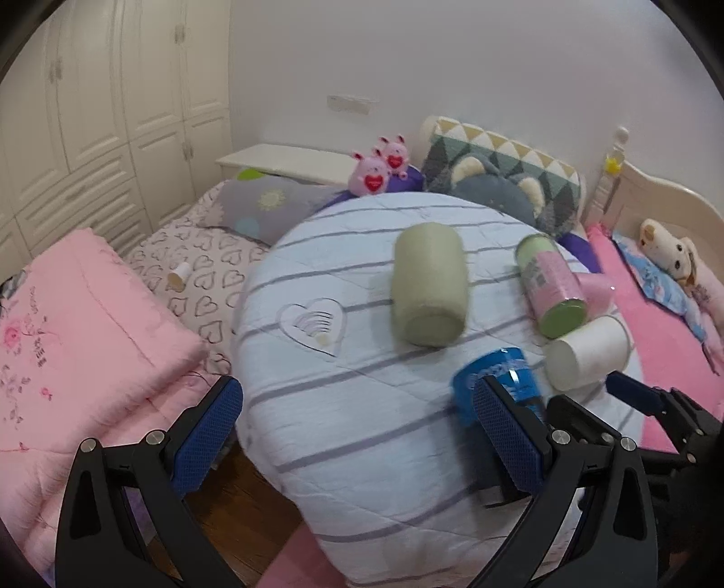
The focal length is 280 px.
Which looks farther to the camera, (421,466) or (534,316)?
(534,316)

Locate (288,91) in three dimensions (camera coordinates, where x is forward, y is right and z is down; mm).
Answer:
(1251, -389, -1188)

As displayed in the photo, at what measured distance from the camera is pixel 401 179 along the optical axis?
895 millimetres

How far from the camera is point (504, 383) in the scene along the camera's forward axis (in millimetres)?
159

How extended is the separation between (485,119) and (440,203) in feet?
2.832

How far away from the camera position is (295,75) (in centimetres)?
116.8

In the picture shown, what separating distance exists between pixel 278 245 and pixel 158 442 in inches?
12.22

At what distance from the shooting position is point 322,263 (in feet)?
1.049

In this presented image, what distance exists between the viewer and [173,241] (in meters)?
1.033

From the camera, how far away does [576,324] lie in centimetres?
24.3

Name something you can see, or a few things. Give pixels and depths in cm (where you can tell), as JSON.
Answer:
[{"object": "pale green cup", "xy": [428, 283], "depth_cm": 22.3}, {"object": "round table", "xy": [362, 430], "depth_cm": 18.8}, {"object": "green-and-pink canister", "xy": [550, 287], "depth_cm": 25.3}, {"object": "pink cup", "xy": [597, 292]}, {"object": "white cup", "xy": [586, 358], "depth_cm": 18.4}, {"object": "blue-and-black can", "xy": [515, 375], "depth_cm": 16.2}]

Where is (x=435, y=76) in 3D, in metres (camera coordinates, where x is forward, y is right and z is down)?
(0.904, 0.352, -0.973)

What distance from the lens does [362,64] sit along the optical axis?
3.278 feet

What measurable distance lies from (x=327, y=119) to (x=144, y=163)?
1106 millimetres

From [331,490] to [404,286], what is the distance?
172mm

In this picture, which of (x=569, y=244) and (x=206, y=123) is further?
(x=206, y=123)

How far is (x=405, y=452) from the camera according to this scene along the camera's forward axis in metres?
0.177

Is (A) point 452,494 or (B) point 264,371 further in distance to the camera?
(B) point 264,371
